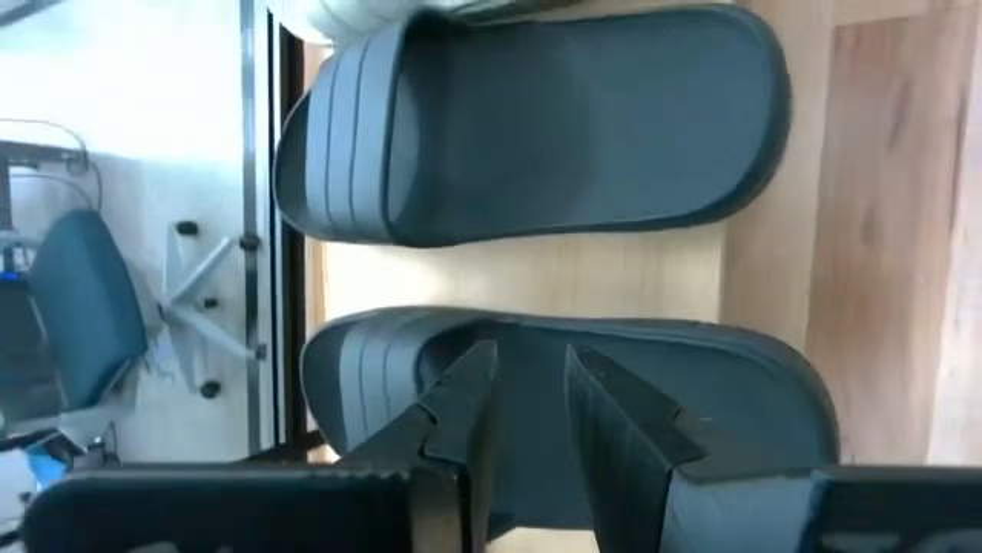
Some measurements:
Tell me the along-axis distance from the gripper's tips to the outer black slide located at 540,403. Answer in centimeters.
approx. 7.0 centimeters
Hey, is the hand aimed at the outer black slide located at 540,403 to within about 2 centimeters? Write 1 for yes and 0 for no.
0
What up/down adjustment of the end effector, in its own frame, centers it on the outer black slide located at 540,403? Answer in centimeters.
down 5.6 centimeters
